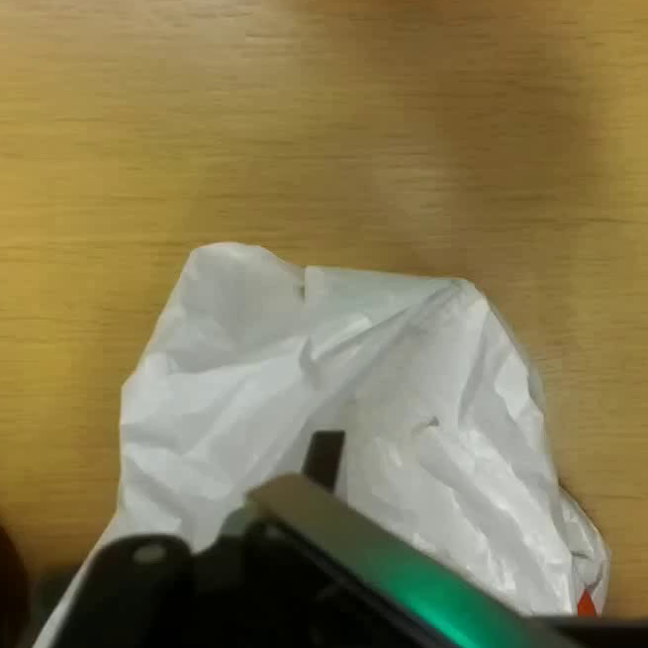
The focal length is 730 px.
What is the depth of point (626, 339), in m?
0.315
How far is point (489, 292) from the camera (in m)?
0.310
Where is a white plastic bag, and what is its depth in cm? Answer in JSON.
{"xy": [296, 349], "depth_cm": 23.5}
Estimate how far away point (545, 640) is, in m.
0.080
